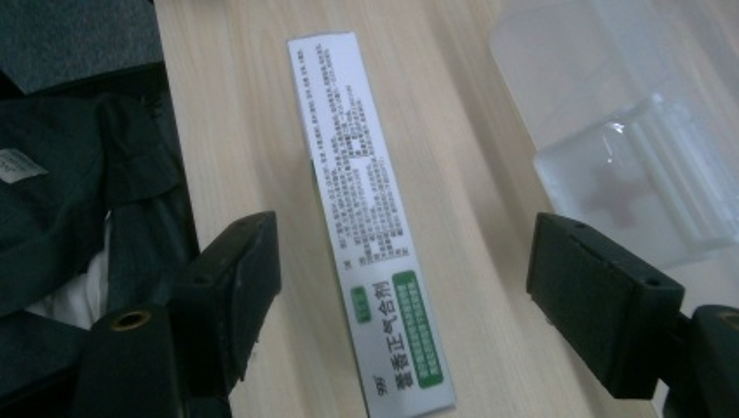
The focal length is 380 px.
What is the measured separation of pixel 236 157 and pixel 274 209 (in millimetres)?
40

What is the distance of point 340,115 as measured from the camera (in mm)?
138

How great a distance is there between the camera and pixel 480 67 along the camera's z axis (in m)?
0.259

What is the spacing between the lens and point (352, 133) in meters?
0.136

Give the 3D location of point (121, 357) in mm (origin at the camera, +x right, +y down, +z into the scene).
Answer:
(-36, 22, 54)

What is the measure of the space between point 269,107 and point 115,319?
19.3 cm

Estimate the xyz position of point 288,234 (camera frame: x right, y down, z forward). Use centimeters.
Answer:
(-4.6, 1.5, 21.5)

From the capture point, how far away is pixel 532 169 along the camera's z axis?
241mm

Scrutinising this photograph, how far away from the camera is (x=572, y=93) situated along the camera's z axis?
0.642 feet

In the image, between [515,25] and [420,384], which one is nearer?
[420,384]

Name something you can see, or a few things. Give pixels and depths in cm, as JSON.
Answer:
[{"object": "carton", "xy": [372, 216], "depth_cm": 12.8}]

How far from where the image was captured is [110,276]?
10.89 inches

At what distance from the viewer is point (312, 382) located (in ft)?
0.638

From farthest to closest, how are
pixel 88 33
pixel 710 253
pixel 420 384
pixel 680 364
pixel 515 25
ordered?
pixel 88 33 → pixel 515 25 → pixel 710 253 → pixel 420 384 → pixel 680 364

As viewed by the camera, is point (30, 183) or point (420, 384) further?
point (30, 183)

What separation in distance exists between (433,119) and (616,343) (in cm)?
19.2

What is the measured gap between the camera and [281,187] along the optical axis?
0.222 metres

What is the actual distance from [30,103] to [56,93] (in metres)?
0.047
